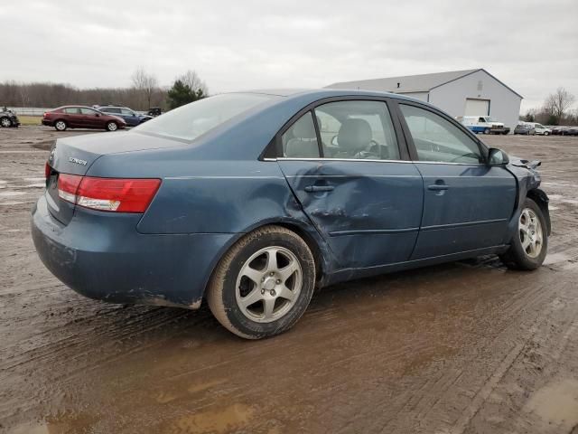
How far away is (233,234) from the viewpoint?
8.59 feet

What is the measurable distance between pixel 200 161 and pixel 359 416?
156cm

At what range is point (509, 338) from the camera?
3.05 m

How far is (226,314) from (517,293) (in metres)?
2.54

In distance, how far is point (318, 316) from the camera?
129 inches

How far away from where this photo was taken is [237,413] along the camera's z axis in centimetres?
222

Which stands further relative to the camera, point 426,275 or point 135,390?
point 426,275

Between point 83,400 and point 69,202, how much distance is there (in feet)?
3.40

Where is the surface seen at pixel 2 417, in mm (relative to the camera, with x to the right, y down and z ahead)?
(-1319, 920, 2145)

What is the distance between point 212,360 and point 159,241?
76 cm

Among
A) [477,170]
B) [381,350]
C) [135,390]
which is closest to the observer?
[135,390]

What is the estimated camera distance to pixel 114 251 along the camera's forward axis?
7.84 ft

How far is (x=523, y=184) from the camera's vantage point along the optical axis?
421 centimetres

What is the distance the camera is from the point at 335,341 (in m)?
2.94

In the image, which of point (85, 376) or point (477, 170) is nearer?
point (85, 376)

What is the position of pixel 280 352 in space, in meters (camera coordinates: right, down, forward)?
(-0.05, 0.81, 2.79)

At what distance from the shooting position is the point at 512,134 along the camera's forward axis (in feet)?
187

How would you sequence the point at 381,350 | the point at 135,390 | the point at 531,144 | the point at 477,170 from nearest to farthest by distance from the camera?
the point at 135,390, the point at 381,350, the point at 477,170, the point at 531,144

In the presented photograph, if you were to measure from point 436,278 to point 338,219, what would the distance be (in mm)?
1587

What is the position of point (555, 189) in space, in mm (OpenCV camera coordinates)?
(5683, -587, 9930)

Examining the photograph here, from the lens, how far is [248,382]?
97.3 inches

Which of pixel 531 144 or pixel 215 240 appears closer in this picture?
pixel 215 240

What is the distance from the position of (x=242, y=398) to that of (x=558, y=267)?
3.68 m
